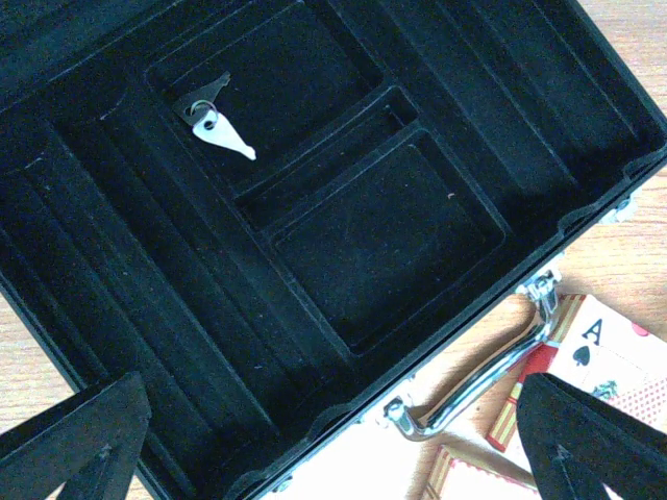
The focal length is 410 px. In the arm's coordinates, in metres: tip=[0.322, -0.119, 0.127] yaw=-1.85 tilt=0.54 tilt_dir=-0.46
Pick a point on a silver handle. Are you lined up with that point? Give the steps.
Silver handle: pixel (540, 289)
Going straight down, the gripper lands at: (310, 346)
Offset right in the image ≈ 0.109 m
Offset up in the image ≈ 0.027 m
Image right, in the arm's axes = (cos(yaw), sin(yaw)) = (cos(-1.85), sin(-1.85)) = (-0.276, -0.961)
Image up, in the arm's axes = (-sin(yaw), cos(yaw)) = (0.961, -0.276)
Move = offset right × image right + offset up × image up = 0.109 × (-0.276, -0.961) + 0.027 × (0.961, -0.276) = (-0.004, -0.112) m
Goal = tip + move = (0.322, -0.119) + (-0.004, -0.112) = (0.318, -0.231) m
Length of the move = √((-0.004)² + (-0.112)²) = 0.112 m
Lined up (within 0.02 m)? 0.112 ≥ 0.02, so no
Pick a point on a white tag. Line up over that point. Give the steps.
White tag: pixel (214, 129)
Going straight down, the gripper lands at: (310, 346)
Offset right in the image ≈ -0.049 m
Offset up in the image ≈ 0.107 m
Image right, in the arm's axes = (cos(yaw), sin(yaw)) = (cos(-1.85), sin(-1.85)) = (-0.276, -0.961)
Image up, in the arm's axes = (-sin(yaw), cos(yaw)) = (0.961, -0.276)
Move = offset right × image right + offset up × image up = -0.049 × (-0.276, -0.961) + 0.107 × (0.961, -0.276) = (0.116, 0.018) m
Goal = tip + move = (0.322, -0.119) + (0.116, 0.018) = (0.438, -0.101) m
Length of the move = √(0.116² + 0.018²) = 0.117 m
Lined up to begin with (within 0.02 m)? 0.117 ≥ 0.02, so no
